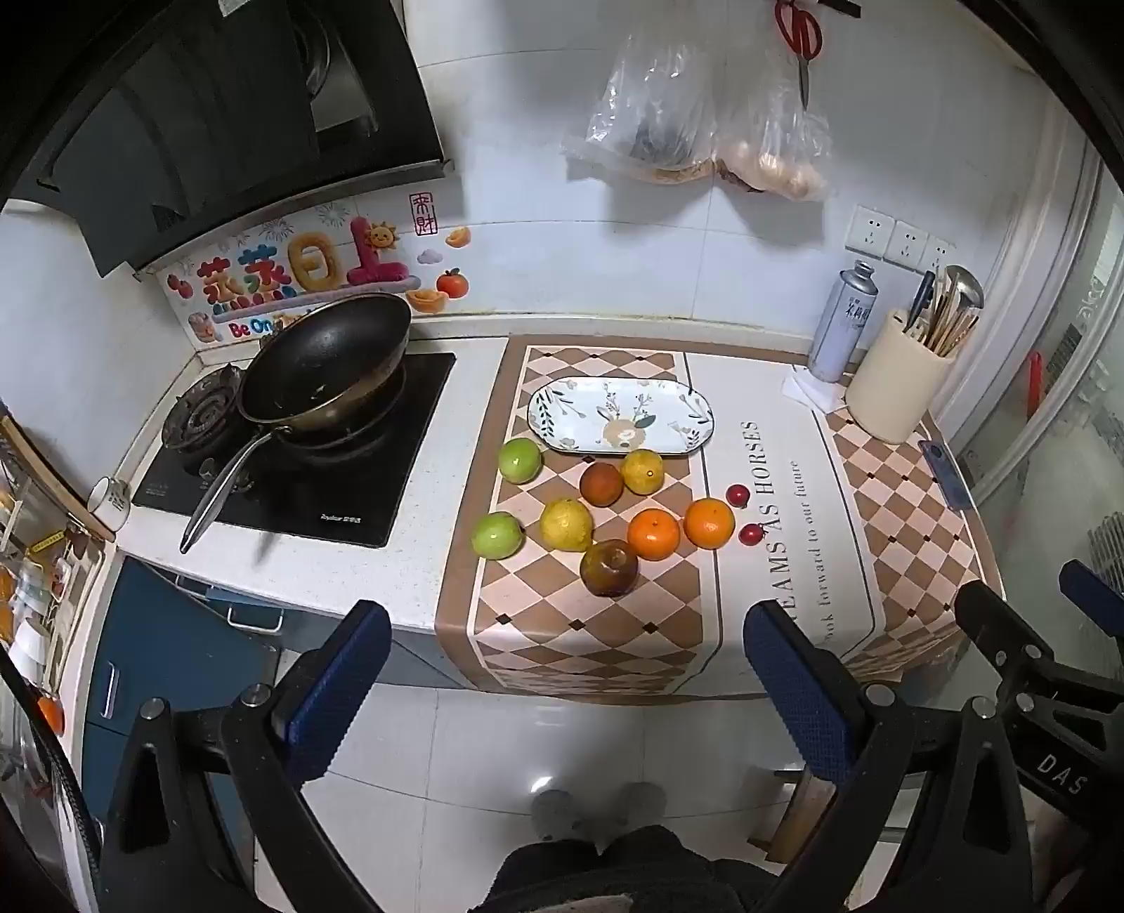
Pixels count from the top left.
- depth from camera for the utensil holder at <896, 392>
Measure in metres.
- It's roughly 0.544 m from the lens.
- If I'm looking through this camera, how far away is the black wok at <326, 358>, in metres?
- Roughly 0.664 m from the viewpoint.
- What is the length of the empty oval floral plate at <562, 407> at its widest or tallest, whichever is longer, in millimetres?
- around 281 mm
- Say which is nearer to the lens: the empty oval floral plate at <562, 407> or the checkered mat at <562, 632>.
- The checkered mat, by the look of it.
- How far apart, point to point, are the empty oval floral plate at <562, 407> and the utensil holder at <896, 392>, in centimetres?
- They're about 56.2 cm apart.
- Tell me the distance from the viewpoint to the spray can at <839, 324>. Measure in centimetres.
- It's 61.5 cm away.
